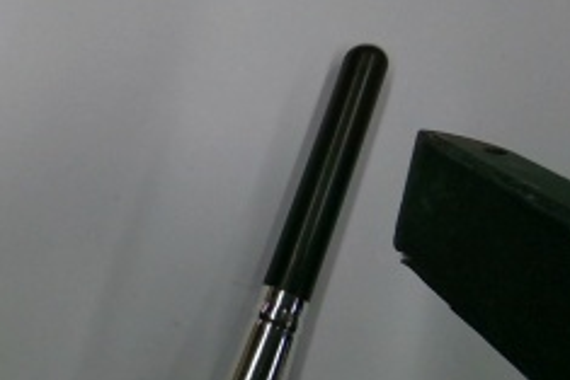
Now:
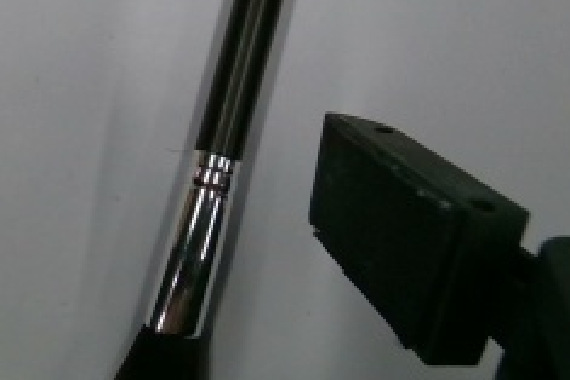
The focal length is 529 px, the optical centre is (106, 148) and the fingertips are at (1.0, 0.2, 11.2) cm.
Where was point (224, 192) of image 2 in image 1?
[290, 332]
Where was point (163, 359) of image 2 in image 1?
out of view
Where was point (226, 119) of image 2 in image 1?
[298, 258]
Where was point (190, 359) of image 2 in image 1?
out of view
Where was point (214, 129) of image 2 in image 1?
[285, 266]
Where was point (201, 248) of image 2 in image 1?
out of view
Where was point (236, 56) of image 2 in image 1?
[311, 202]
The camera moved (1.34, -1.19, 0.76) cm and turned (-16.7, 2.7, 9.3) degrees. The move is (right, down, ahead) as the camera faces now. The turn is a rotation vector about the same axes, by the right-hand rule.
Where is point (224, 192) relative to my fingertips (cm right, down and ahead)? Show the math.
Match in image 1: (290, 332)
Lens distortion: small
Corrected for the turn = (290, 332) rotated by (16.7, -2.7, -9.3) degrees = (268, 142)
Parallax in y = 142 - 192 = -50 px
Pixels from centre = 142 - 148 = -6 px
Depth = (focal length * move down - pixels from centre * move ahead) / parallax = (529 * (-1.19) - (-6) * 0.76) / (-50) = (-629.51 - (-4.56)) / (-50) = -624.95 / (-50) = 12.5 cm
Right of the camera = (x - centre x) * depth / focal length = (224 - 106) * 12.5 / 529 = 2.8 cm
Down from the camera = (y - centre y) * depth / focal length = (192 - 148) * 12.5 / 529 = 1.0 cm
From the fingertips = (right, down, depth) - fingertips = (2.8, 1.0, 12.5) - (1.0, 0.2, 11.2) = (1.8, 0.8, 1.3) cm
If I closed now, would that point be between the fingertips? maybe
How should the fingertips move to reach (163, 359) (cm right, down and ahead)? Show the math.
Match in image 1: out of view, so can't triangulate
Estimated depth: about 13.1 cm
Right of the camera = (x - centre x) * depth / focal length = (163 - 106) * 13.1 / 529 = 1.4 cm
Down from the camera = (y - centre y) * depth / focal length = (359 - 148) * 13.1 / 529 = 5.2 cm
From the fingertips = (right, down, depth) - fingertips = (1.4, 5.2, 13.1) - (1.0, 0.2, 11.2) = (0.4, 5.0, 1.9) cm
If I closed now, would that point be between the fingertips? no
